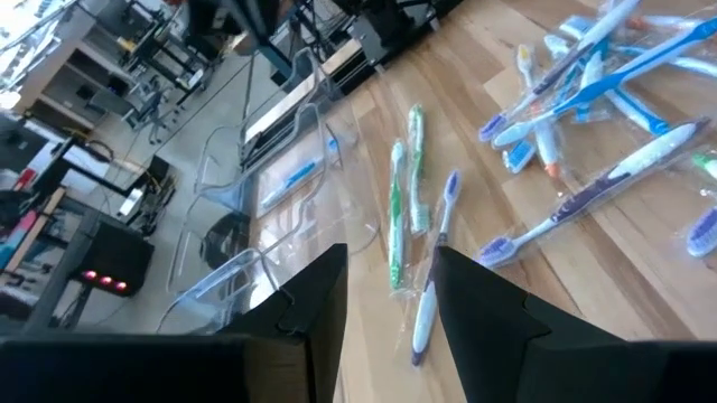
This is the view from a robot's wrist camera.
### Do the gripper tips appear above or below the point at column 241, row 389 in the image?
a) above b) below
a) above

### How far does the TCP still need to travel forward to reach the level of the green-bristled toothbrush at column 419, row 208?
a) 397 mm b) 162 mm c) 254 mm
c) 254 mm

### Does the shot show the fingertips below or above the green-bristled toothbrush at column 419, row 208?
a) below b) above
a) below

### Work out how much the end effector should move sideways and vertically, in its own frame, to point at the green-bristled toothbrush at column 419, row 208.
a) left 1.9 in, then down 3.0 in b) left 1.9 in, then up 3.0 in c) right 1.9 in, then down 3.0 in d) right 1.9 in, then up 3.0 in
c) right 1.9 in, then down 3.0 in

